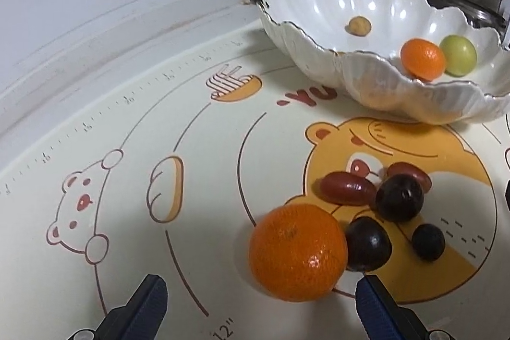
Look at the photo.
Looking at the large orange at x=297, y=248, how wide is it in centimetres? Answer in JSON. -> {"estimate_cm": 4.4}
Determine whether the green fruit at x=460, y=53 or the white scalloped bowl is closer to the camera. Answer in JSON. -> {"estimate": "green fruit"}
